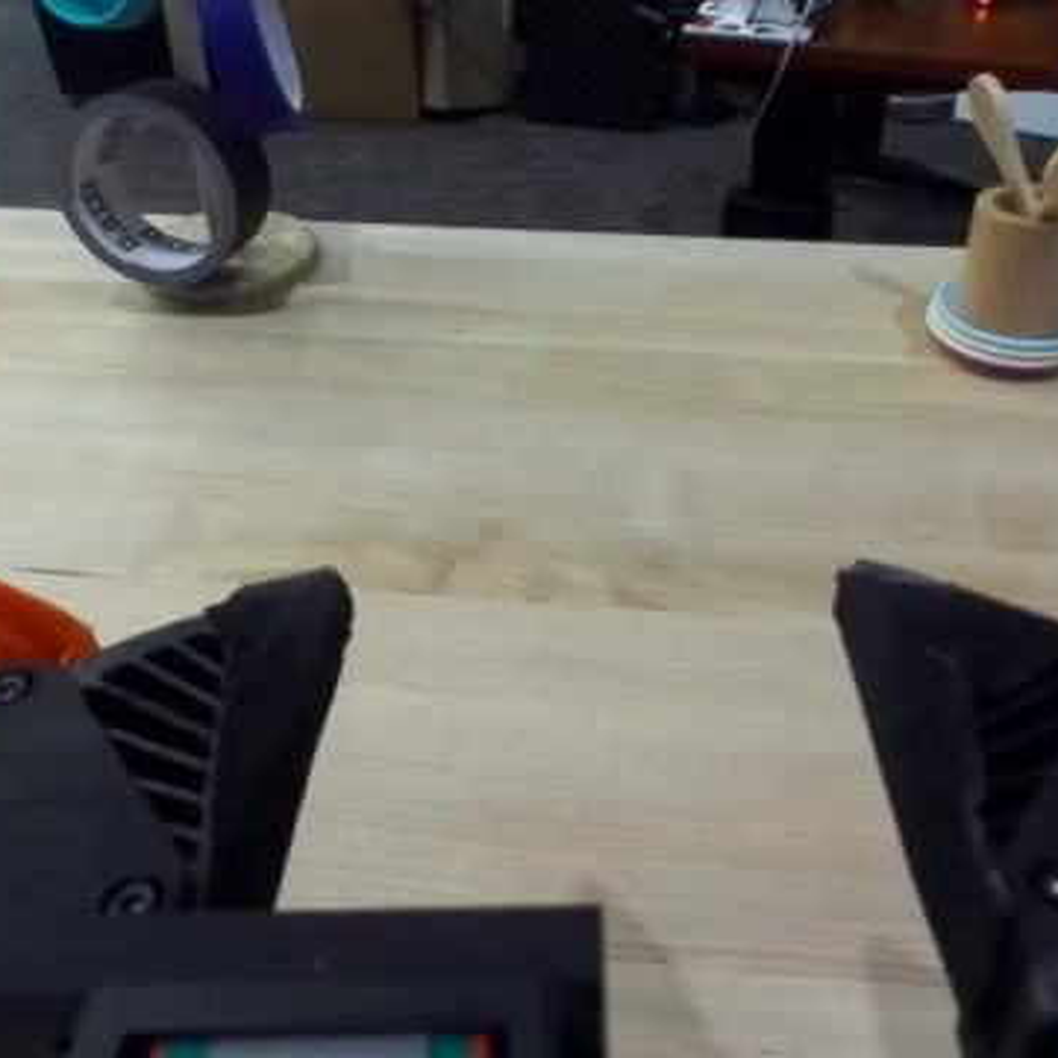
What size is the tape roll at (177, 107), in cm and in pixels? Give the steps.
True span: about 9.7 cm
Edges: (167, 80), (167, 283)
Span in the image = 283 - 80 = 203 px
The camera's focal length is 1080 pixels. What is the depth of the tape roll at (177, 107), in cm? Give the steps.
Distance from the camera = focal length * true span / span in the image = 1080 * 9.7 / 203 = 51.6 cm
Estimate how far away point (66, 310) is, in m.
0.57
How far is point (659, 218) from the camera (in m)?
2.67
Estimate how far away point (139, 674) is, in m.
0.15
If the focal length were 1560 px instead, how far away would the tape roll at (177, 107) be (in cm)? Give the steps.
Distance from the camera = focal length * true span / span in the image = 1560 * 9.7 / 203 = 74.5 cm
